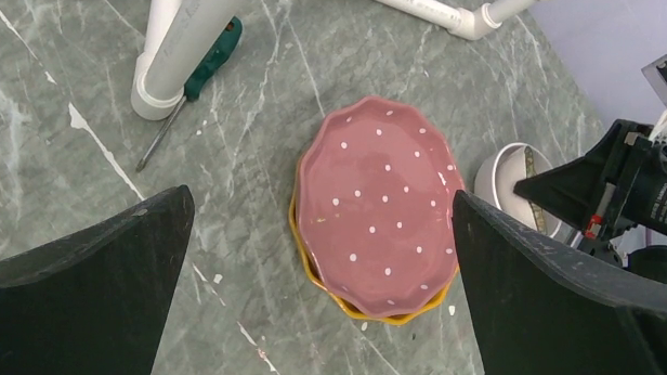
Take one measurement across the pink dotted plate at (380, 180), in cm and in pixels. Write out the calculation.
Physical size ~ 19.2 cm
Edge pixels: (370, 315), (387, 100)
Size in the image = sqrt((387 - 370)**2 + (315 - 100)**2) = 216 px
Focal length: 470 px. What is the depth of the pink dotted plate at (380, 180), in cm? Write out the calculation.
Distance = focal length * physical size / size in the image = 470 * 19.2 / 216 = 41.8 cm
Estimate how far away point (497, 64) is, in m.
0.626
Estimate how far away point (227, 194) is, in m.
0.395
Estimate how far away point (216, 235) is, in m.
0.381
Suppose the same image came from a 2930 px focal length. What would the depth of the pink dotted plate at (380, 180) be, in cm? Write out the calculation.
Distance = focal length * physical size / size in the image = 2930 * 19.2 / 216 = 260.4 cm
